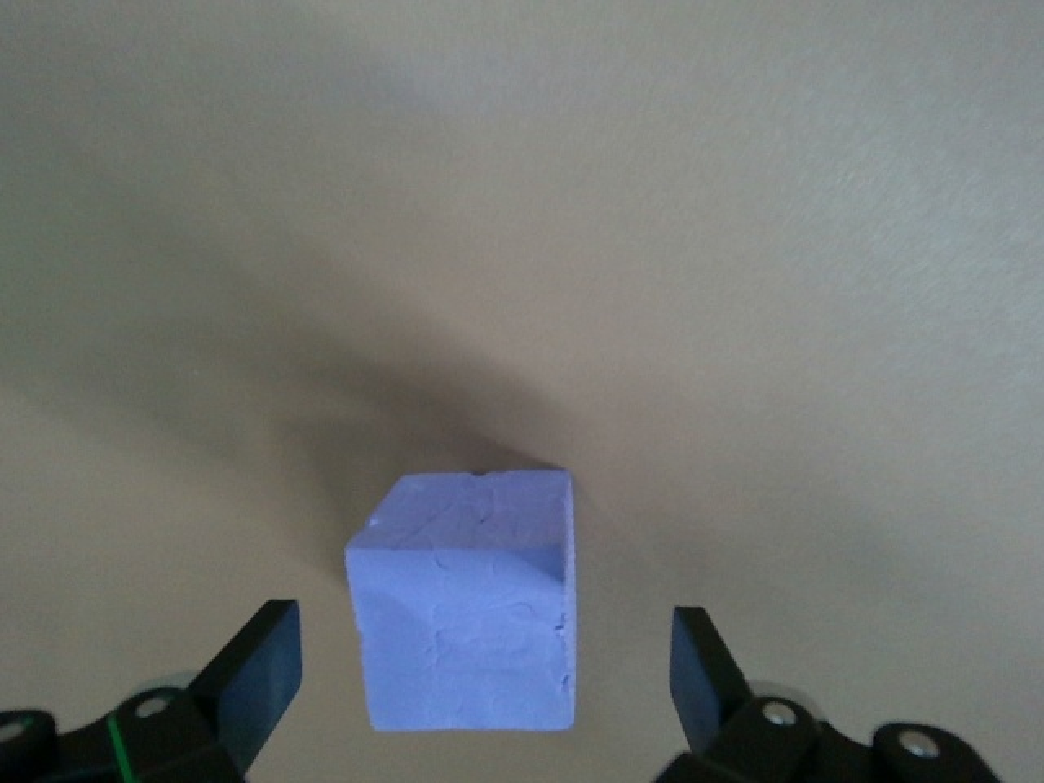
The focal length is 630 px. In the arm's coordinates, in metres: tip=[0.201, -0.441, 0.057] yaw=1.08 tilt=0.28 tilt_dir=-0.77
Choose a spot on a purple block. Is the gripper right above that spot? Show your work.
Purple block: at (462, 571)
Spot straight below the gripper: (487, 637)
Error right in the picture ~ -0.005 m
Error up in the picture ~ 0.022 m
Picture right, in the arm's axes = (cos(yaw), sin(yaw)) = (cos(1.08), sin(1.08)) = (0.471, 0.882)
Picture up, in the arm's axes = (-sin(yaw), cos(yaw)) = (-0.882, 0.471)
Move = error right * picture right + error up * picture up = -0.005 * (0.471, 0.882) + 0.022 * (-0.882, 0.471) = (-0.022, 0.006) m
Goal = tip + move = (0.201, -0.441) + (-0.022, 0.006) = (0.179, -0.435) m
Length of the move = sqrt((-0.022)**2 + 0.006**2) = 0.023 m
Lined up (within 0.02 m)? 0.023 >= 0.02, so no
